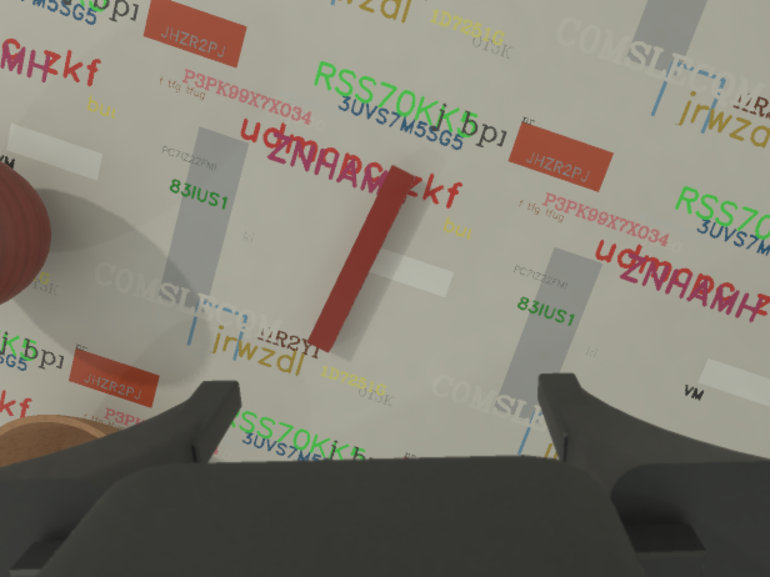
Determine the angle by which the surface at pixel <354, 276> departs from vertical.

roughly 90°

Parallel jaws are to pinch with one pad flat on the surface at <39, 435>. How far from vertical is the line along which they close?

roughly 58°

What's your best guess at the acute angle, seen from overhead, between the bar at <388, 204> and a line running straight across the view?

roughly 64°

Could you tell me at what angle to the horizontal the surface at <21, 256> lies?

roughly 83°

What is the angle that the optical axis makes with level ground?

roughly 75°

